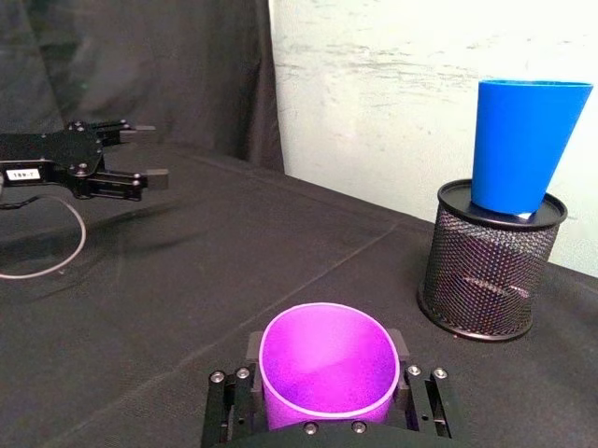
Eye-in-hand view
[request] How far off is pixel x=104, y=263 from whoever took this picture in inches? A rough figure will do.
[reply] 14
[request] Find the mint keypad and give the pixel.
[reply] Mint keypad not found.
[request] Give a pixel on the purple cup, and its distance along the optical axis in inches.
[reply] x=327, y=374, 7 inches
